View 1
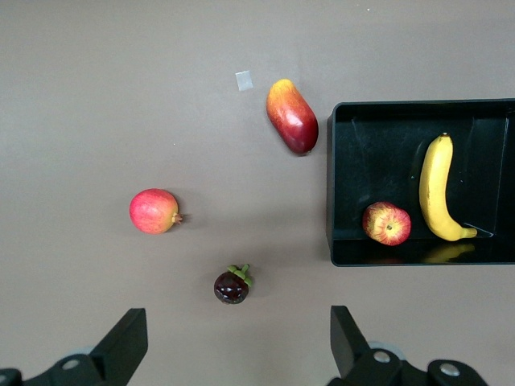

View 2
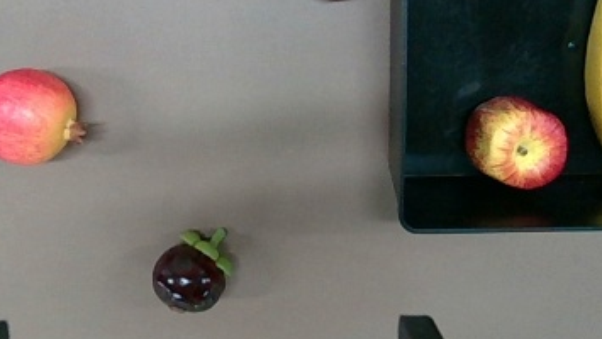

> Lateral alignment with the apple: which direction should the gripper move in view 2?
right
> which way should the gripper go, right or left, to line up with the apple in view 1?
right
